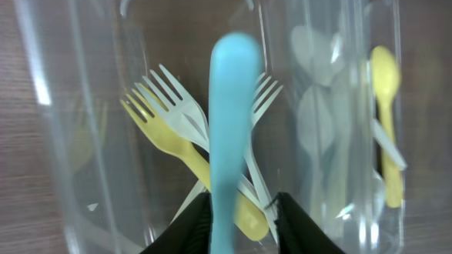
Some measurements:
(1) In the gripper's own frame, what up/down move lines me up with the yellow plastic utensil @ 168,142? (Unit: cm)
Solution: Go 3.0 centimeters down.
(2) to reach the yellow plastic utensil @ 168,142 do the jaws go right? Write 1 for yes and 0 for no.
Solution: 0
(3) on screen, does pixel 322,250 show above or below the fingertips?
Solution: Pixel 322,250 appears below the fingertips in the image.
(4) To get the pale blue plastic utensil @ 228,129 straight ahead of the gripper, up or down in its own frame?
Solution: Shift down.
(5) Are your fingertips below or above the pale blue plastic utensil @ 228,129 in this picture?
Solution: The fingertips appear below the pale blue plastic utensil @ 228,129 in the picture.
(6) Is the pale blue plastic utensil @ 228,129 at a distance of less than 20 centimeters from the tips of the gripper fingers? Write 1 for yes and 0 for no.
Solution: 1
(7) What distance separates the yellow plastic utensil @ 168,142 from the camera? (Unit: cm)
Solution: I'd say 19.2 centimeters.
